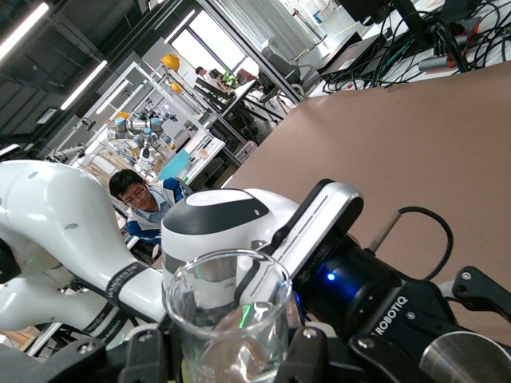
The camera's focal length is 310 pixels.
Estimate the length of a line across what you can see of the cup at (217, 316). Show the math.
Real span: about 4.6 cm
Endpoints: (170, 316), (285, 316)
Span in the image = 285 - 170 = 115 px
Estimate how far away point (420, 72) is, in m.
0.805
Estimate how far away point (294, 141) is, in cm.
115.4
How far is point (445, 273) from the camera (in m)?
0.387
